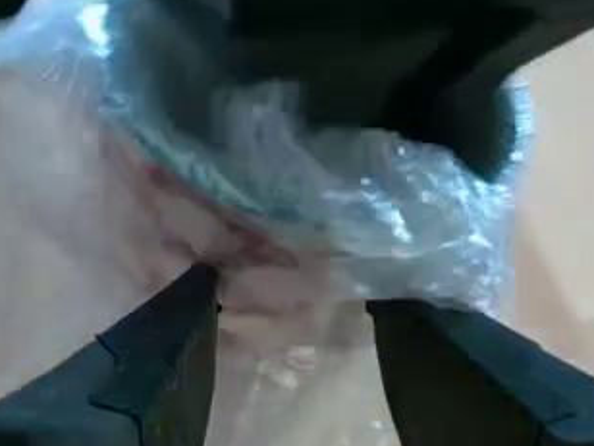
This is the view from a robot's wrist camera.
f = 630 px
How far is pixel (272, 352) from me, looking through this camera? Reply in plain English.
4.4 in.
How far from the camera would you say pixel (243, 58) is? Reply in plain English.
Pixel (243, 58) sits about 3.6 in away.
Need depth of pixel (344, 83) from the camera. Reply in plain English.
Roughly 3.8 in.
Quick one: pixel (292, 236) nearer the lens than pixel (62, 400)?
no
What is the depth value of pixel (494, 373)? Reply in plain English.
About 2.8 in from the camera.
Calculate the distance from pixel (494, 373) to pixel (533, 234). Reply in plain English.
Around 7.6 in.
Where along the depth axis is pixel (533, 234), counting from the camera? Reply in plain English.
Roughly 9.8 in from the viewpoint.
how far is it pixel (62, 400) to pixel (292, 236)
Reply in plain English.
approx 1.8 in
